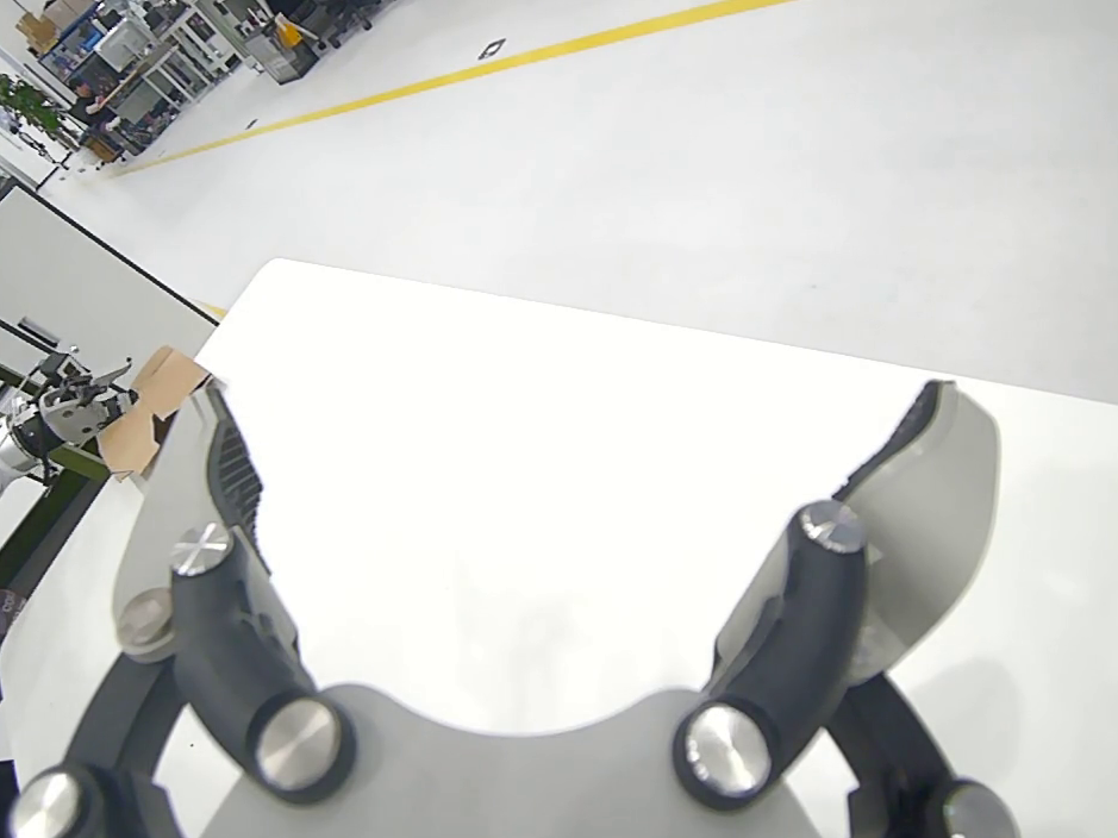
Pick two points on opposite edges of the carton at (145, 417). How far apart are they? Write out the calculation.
True span ≈ 15.9 cm
Endpoints: (110, 470), (186, 356)
Span in the image = √((186 − 110)² + (470 − 356)²) = 137 px
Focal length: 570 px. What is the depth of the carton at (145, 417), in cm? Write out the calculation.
Distance = focal length × true span ÷ span in the image = 570 × 15.9 ÷ 137 = 66.2 cm
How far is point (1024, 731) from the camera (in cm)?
18.3
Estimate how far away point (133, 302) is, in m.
1.50
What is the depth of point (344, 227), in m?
2.13
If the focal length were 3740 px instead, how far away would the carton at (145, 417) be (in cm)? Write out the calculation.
Distance = focal length × true span ÷ span in the image = 3740 × 15.9 ÷ 137 = 434.1 cm
